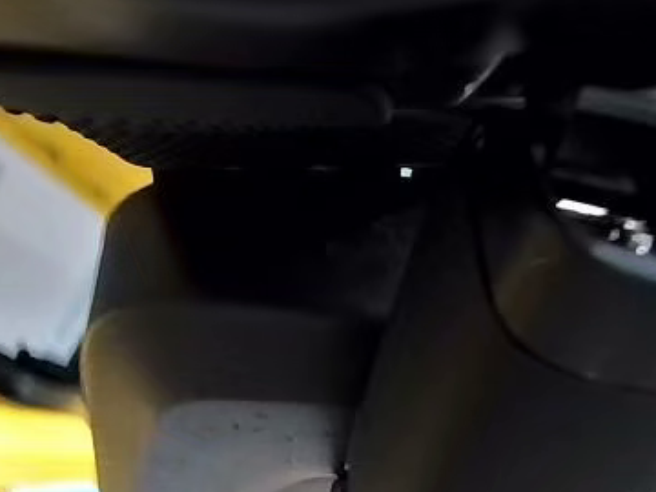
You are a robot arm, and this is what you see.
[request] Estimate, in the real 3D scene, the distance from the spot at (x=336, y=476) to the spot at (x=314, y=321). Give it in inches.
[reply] 1.4 in
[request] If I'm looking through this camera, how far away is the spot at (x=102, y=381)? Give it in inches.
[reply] 3.7 in
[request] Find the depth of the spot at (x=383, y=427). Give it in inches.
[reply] 3.2 in
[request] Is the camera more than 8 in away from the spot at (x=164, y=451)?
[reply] no
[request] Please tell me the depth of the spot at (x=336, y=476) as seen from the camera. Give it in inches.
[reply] 3.9 in
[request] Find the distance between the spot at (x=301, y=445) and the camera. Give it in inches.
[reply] 3.9 in
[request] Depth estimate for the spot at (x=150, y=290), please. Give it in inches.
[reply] 3.5 in
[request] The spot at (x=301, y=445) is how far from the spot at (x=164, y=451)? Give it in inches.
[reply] 1.0 in
